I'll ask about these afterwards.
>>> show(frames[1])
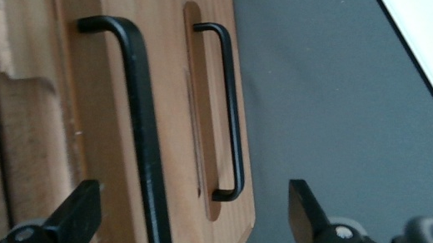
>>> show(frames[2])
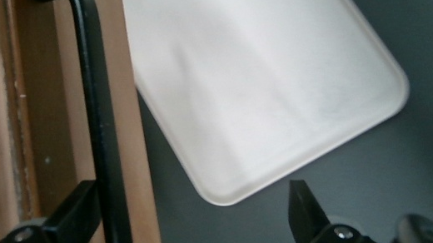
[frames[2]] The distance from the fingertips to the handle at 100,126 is 5.1 centimetres.
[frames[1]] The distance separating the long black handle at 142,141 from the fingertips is 3.5 centimetres.
